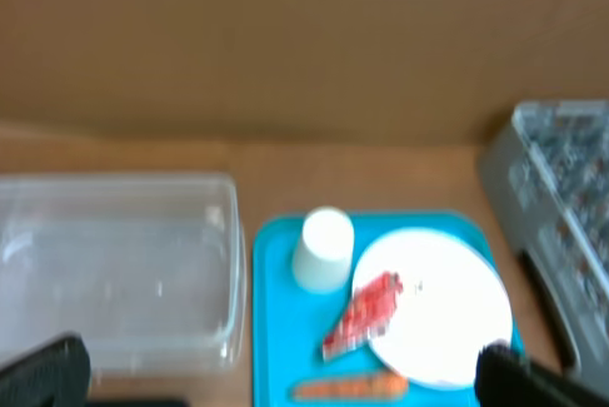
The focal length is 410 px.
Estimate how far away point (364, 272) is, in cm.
49.5
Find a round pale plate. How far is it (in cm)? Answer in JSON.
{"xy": [453, 317], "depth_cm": 47.6}
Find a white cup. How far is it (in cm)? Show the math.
Pixel: (323, 253)
Edges: (298, 246), (351, 253)
Apparent span = √((351 - 298)² + (253 - 246)²) = 53 px
Physical span ≈ 5.8 cm
Distance from the camera = focal length × physical span / apparent span = 410 × 5.8 / 53 = 44.9 cm
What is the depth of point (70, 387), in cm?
8.8
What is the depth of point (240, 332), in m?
0.46
